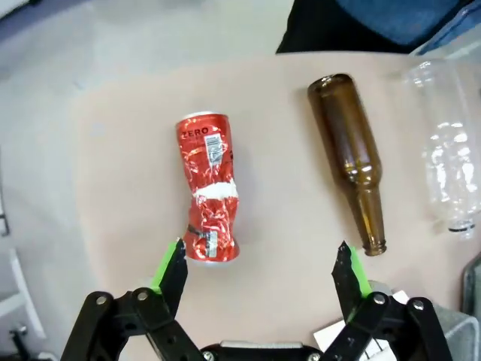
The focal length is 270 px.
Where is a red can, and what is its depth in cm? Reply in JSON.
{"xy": [204, 141], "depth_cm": 23.4}
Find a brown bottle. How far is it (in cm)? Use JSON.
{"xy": [349, 143], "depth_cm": 25.2}
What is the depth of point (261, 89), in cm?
29.5
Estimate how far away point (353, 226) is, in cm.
29.8
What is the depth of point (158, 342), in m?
0.078
